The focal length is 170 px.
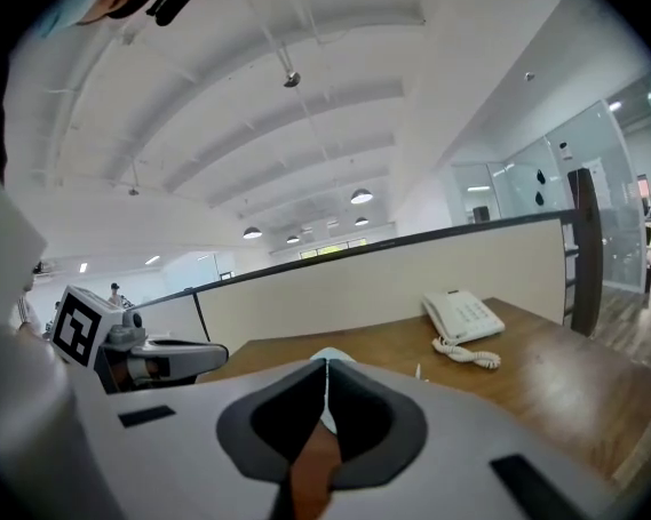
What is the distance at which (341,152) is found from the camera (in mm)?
3836

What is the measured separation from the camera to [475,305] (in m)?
0.382

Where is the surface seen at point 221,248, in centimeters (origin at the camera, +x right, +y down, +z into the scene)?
(-306.3, -37.2, 467.3)

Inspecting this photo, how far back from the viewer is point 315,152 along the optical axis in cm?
371.4

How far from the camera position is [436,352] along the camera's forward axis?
320mm

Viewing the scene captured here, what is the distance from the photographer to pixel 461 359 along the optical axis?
25.5 cm

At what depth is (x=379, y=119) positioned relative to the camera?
9.943 feet

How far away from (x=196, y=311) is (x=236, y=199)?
15.259 feet

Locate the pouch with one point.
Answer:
(331, 356)

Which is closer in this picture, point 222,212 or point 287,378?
point 287,378

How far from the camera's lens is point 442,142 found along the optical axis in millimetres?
2044

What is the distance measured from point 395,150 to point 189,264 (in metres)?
6.456

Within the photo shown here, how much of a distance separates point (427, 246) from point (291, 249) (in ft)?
19.094

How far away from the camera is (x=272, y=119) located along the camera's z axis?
2.667m

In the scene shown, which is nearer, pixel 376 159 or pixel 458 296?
pixel 458 296

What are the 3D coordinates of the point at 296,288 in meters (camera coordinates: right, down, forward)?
(-0.105, 0.104, 0.620)

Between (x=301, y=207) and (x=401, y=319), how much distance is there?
5.490m

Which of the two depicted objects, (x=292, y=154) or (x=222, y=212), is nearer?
(x=292, y=154)
